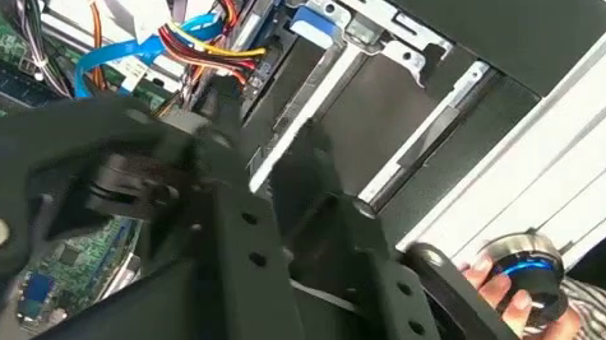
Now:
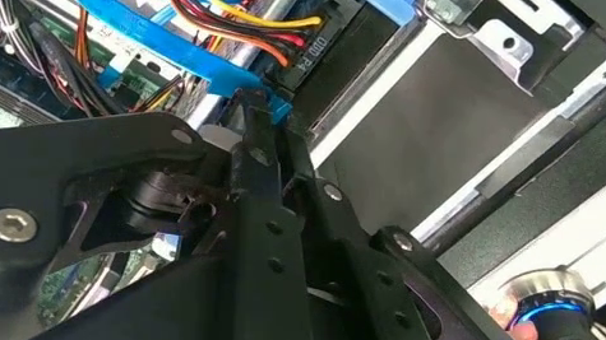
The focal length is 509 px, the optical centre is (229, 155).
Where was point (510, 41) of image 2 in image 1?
[408, 54]
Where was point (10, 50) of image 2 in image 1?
[39, 77]
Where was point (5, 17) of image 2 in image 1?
[38, 55]
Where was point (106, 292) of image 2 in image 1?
[132, 273]
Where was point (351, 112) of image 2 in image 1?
[302, 113]
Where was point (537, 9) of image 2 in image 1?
[416, 34]
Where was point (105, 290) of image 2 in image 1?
[131, 272]
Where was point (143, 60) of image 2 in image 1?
[149, 77]
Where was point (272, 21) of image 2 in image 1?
[236, 51]
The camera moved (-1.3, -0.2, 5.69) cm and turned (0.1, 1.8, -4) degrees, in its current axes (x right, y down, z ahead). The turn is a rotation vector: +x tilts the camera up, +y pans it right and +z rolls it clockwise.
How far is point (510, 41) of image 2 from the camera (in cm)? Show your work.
Same point in image 1: (408, 54)
Lens distortion: small
Corrected for the turn = (408, 54) rotated by (-0.1, -1.8, 4) degrees = (397, 68)
Parallax in x = 397 - 510 = -113 px
Pixels from centre = 397 - 229 = 168 px
Depth = (focal length * move right - pixels from centre * move ahead) / parallax = (509 * (-1.3) - 168 * 5.69) / (-113) = (-661.7 - 955.92) / (-113) = -1617.62 / (-113) = 14.3 cm
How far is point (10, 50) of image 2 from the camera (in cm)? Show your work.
Same point in image 1: (39, 77)
Lens distortion: small
Corrected for the turn = (39, 77) rotated by (-0.1, -1.8, 4) degrees = (27, 63)
Parallax in x = 27 - 10 = 17 px
Pixels from centre = 27 - 229 = -202 px
Depth = (focal length * move right - pixels from centre * move ahead) / parallax = (509 * (-1.3) - (-202) * 5.69) / 17 = (-661.7 - (-1149.38)) / 17 = 487.68 / 17 = 28.7 cm
